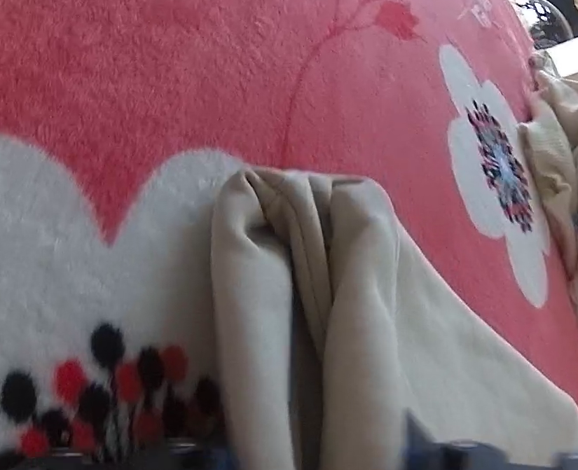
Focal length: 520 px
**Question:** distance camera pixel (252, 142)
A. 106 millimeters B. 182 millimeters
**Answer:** B

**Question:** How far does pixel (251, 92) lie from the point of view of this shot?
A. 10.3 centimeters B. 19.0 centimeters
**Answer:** B

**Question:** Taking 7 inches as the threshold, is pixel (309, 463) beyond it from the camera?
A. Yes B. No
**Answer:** B

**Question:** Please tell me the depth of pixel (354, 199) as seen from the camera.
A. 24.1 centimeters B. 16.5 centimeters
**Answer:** B

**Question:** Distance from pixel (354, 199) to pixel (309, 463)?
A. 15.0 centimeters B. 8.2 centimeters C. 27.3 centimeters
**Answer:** B

